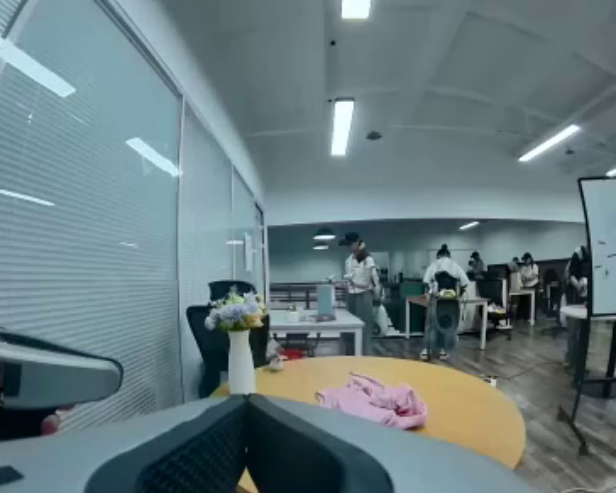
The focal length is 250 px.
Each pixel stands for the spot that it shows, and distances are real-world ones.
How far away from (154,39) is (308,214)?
362.5cm

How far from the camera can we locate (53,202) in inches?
21.62

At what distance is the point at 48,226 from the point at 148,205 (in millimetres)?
568

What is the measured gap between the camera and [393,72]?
304.7cm

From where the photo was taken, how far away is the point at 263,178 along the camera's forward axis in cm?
441.6

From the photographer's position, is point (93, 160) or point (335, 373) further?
point (335, 373)

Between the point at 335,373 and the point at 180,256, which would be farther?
the point at 180,256

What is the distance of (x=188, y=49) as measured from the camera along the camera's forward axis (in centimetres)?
152.9

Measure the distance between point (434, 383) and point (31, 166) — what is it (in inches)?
59.84

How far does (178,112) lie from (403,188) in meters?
3.981

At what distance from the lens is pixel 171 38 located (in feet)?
4.241

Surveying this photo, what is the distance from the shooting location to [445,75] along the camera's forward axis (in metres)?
3.075

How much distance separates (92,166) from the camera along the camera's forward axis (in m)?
0.721

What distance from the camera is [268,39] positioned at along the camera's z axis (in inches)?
89.99

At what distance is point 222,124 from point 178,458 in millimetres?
2643

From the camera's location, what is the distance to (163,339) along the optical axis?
109.8cm

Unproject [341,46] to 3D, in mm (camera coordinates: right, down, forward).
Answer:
(464, -2268, 2601)

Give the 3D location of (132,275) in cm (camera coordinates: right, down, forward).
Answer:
(-74.7, 11.5, 92.6)

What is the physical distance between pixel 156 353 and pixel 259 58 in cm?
303.1

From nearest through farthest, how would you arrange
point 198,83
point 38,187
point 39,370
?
point 39,370
point 38,187
point 198,83

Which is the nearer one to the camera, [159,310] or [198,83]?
[159,310]

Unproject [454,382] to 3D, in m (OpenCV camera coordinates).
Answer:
(0.560, 0.478, 0.839)

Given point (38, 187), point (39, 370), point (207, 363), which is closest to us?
point (39, 370)
